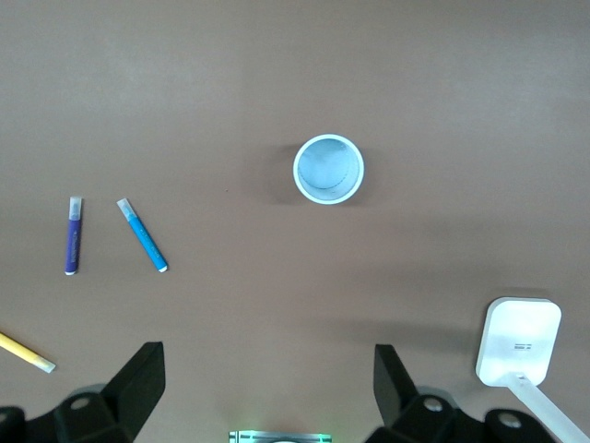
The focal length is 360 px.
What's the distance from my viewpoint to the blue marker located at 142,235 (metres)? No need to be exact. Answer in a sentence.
The photo places the blue marker located at 142,235 at a depth of 0.57m.
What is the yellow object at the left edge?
It looks like a yellow marker, partly out of view.
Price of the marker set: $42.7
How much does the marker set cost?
It costs $42.7
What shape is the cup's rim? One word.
Round
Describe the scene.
A plain grey-brown surface is seen from above, with a light blue cup, a few markers on the left and a white object with a handle on the right. Two black gripper fingers reach in from the bottom edge. Between them, a teal-edged object is partly in view.
